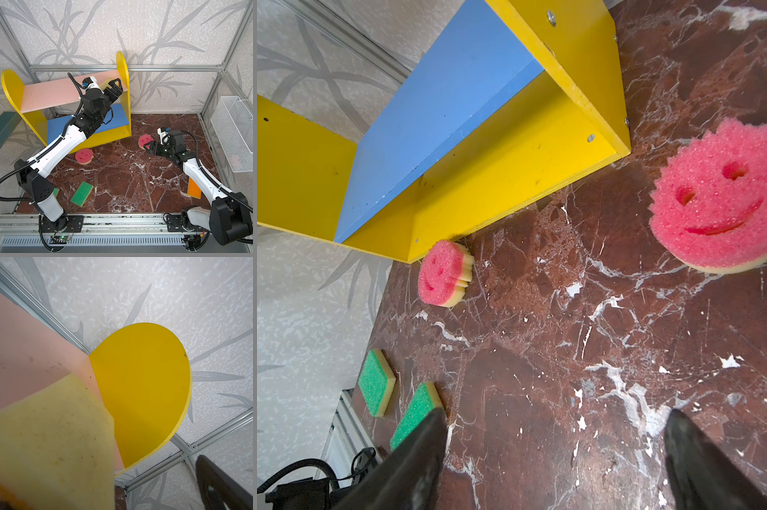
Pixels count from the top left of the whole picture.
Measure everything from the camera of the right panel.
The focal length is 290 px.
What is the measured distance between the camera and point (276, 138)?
1.772 feet

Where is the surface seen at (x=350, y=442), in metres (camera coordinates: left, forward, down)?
(0.325, 0.644, 0.364)

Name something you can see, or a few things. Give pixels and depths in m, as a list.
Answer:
- pink smiley sponge (728, 199): 0.185 m

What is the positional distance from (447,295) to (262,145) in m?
0.380

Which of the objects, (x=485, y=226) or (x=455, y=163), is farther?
(x=455, y=163)

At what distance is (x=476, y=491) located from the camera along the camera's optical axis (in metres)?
0.348

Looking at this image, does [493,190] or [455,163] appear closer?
[493,190]

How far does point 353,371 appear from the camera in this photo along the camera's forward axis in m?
0.768

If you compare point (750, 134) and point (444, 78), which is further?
point (444, 78)

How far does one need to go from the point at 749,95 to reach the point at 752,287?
0.159 meters

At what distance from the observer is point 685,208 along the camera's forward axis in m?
0.206

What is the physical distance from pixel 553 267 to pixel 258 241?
0.626 meters

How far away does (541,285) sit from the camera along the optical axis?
0.352 meters

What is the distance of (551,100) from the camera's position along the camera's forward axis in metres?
0.410

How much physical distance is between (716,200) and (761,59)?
14.4 centimetres

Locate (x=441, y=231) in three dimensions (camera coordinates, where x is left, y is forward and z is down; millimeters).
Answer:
(126, 561, -40)

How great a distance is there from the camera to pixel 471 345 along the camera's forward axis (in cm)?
42.6

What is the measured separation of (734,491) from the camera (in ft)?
0.179
